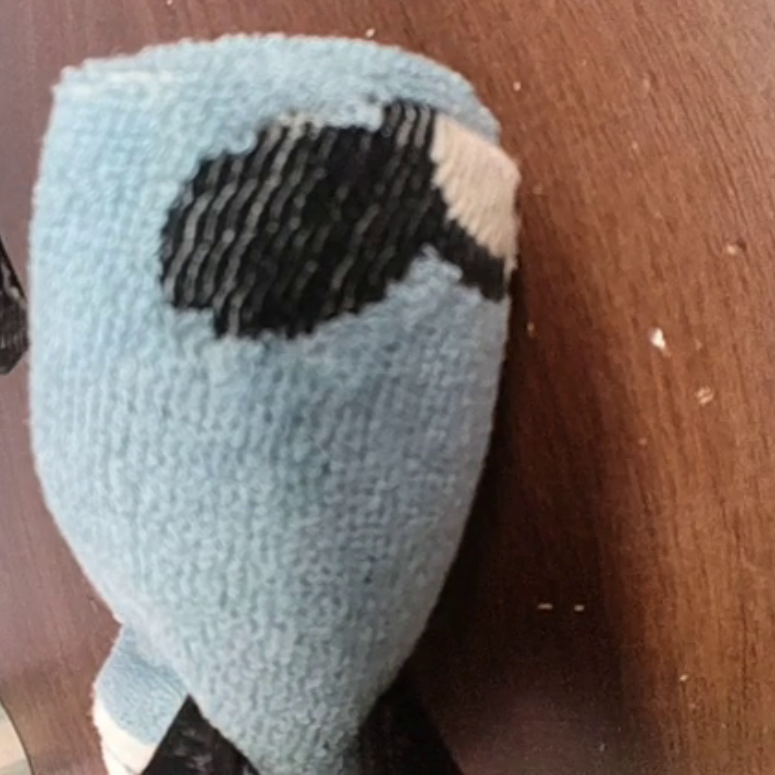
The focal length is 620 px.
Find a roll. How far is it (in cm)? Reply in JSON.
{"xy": [262, 497], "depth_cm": 5.6}
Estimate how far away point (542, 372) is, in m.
0.086
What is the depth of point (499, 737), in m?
0.093
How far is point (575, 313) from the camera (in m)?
0.082
